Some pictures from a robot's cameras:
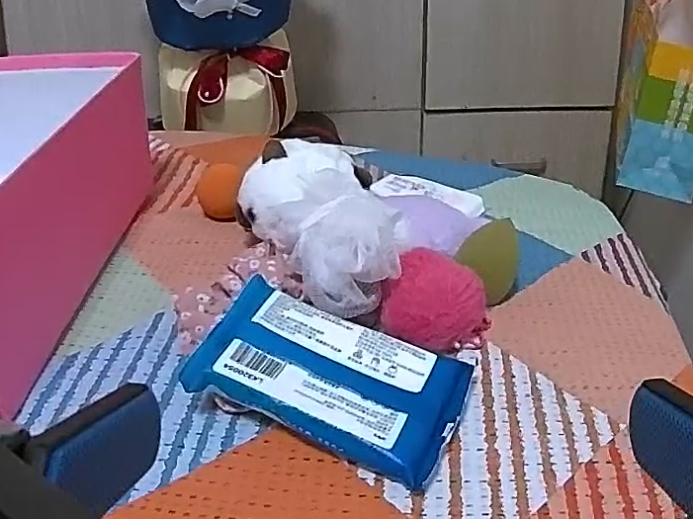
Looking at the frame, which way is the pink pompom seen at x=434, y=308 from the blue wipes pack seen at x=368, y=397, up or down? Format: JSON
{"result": "up"}
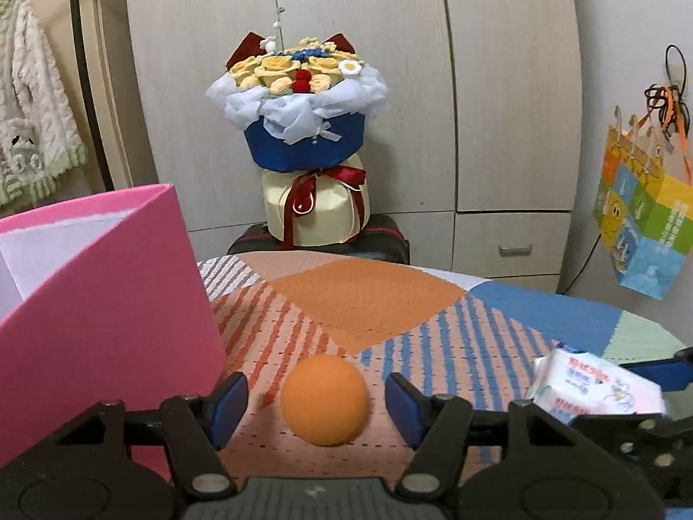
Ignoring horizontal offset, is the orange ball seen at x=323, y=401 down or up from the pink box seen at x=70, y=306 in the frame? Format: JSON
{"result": "down"}
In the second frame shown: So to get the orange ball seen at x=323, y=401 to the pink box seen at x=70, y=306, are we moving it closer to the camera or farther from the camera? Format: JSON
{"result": "closer"}
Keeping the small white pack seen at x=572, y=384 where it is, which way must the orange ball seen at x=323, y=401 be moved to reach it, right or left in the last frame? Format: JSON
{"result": "right"}
